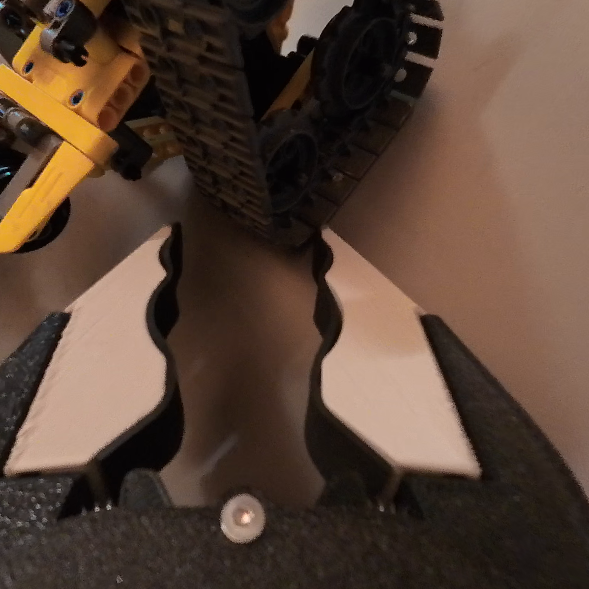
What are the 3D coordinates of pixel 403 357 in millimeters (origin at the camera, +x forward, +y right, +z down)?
(86, 22, 12)

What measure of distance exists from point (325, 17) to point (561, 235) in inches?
5.37

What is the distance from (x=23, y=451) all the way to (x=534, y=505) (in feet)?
0.26

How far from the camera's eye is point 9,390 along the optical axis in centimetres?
7.0

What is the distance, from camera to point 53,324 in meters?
0.08

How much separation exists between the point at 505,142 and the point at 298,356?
0.10 metres

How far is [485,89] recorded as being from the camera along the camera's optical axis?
5.92 inches

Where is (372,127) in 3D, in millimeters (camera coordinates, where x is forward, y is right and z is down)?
(156, 30, -67)

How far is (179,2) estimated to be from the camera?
3.23 inches

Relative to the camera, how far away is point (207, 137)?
11.5 centimetres

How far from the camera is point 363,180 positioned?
0.513ft

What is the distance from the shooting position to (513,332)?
13.3 cm

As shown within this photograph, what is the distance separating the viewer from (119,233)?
18.5 centimetres

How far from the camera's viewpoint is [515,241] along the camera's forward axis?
0.451 ft

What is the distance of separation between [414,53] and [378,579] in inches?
6.68

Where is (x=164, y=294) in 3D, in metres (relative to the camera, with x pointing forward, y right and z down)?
(0.098, -0.034, 0.000)
